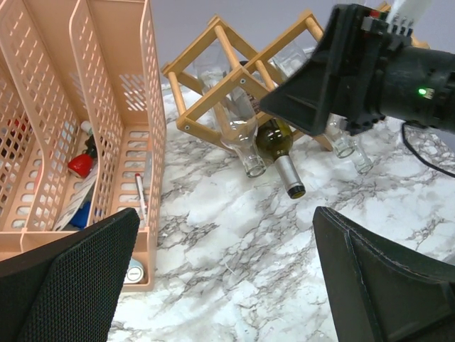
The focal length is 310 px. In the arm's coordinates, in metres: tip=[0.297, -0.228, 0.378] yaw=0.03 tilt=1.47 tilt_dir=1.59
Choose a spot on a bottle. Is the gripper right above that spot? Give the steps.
Bottle: pixel (236, 124)
Spot straight below the gripper: (207, 326)
Offset right in the picture: about 0.024 m
Offset up in the picture: about 0.237 m
Picture right, in the arm's axes = (cos(yaw), sin(yaw)) = (cos(0.03), sin(0.03)) = (1.000, 0.030)
Picture up, in the arm's axes = (-sin(yaw), cos(yaw)) = (-0.030, 1.000)
Move = offset right * picture right + offset up * picture up = 0.024 * (1.000, 0.030) + 0.237 * (-0.030, 1.000) = (0.017, 0.238) m
Target = tip + move = (0.297, -0.228) + (0.017, 0.238) = (0.314, 0.010) m
Distance to move = sqrt(0.017^2 + 0.238^2) = 0.239 m
Lined up (within 0.02 m)? 0.239 >= 0.02, so no
